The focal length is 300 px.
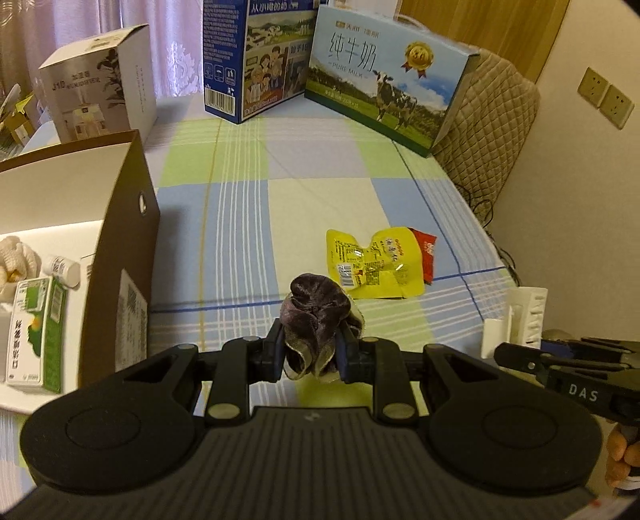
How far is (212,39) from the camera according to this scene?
352mm

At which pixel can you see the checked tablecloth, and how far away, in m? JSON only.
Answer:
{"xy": [248, 224], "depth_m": 0.331}

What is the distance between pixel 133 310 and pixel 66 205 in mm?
189

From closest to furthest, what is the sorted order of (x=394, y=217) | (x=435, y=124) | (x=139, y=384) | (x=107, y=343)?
(x=139, y=384) < (x=107, y=343) < (x=394, y=217) < (x=435, y=124)

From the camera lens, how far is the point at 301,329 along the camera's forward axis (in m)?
0.14

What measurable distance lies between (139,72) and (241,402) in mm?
455

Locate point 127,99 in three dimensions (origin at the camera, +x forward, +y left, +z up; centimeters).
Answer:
(30.1, 24.4, 20.4)

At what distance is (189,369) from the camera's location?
0.265ft

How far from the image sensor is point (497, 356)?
0.19m

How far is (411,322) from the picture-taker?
0.29 metres

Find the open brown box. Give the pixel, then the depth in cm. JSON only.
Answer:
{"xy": [120, 224], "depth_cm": 18.8}

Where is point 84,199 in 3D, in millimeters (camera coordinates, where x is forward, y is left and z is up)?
(262, 258, 62)

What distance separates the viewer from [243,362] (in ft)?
0.28

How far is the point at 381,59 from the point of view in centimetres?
40.1

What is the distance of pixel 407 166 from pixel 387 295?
248mm

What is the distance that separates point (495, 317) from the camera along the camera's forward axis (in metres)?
0.30

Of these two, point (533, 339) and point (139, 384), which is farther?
point (533, 339)

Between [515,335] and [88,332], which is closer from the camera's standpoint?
[88,332]

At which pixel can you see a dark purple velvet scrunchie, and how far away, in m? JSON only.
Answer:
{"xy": [316, 320], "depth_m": 0.140}

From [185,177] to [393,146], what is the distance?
34.0 cm
